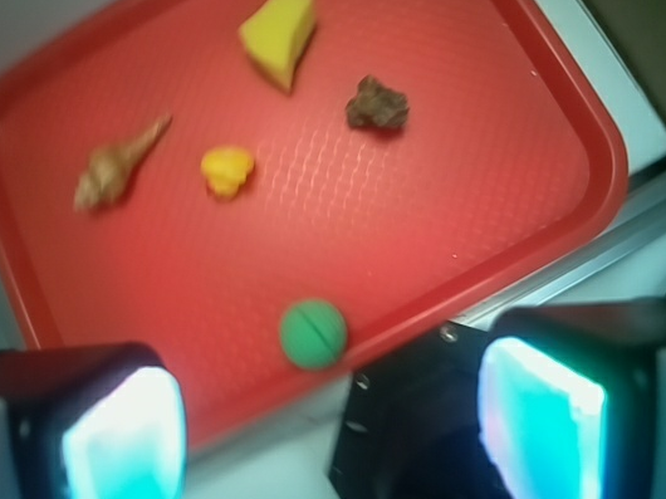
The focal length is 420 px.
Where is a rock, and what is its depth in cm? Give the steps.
Pixel: (378, 103)
Opposite edges: (353, 97), (403, 125)
Apparent size = √((403 − 353)² + (125 − 97)²) = 57 px
Actual size ≈ 3.6 cm
Depth = focal length × actual size / apparent size = 420 × 3.6 / 57 = 26.5 cm
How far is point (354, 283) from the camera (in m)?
0.268
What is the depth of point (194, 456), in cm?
26.0
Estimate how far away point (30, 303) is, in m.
0.281
